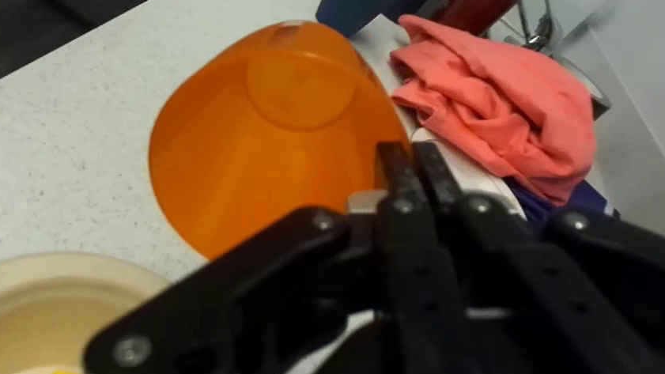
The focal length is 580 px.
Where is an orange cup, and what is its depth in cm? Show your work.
Location: (273, 124)
Edge pixels: (163, 211), (371, 72)
Span in the image = √((371 − 163)² + (211 − 72)²) = 250 px
Physical span ≈ 7.8 cm
Depth = focal length × physical span ÷ span in the image = 580 × 7.8 ÷ 250 = 18.1 cm
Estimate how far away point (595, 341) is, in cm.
7.8
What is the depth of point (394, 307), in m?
0.088
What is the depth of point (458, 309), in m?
0.088
